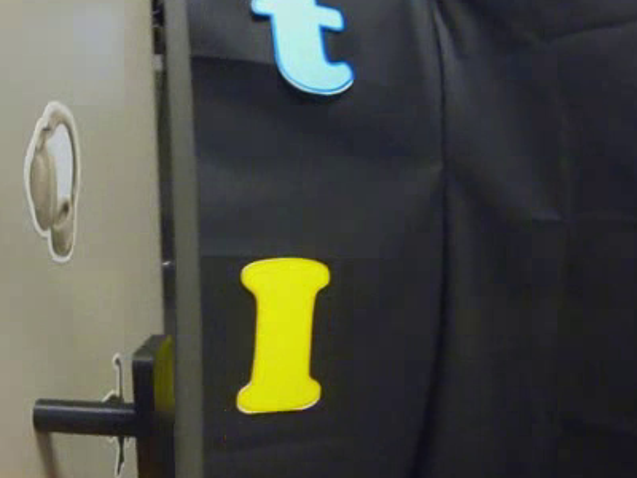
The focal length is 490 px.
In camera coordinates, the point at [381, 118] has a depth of 774 millimeters.
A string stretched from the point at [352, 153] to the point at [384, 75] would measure 188 millimeters.
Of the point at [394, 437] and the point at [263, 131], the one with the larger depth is the point at [394, 437].
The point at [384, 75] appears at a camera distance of 779 millimeters.
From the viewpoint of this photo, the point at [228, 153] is 661 millimeters away.
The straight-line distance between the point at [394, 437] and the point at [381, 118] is 613 millimeters.
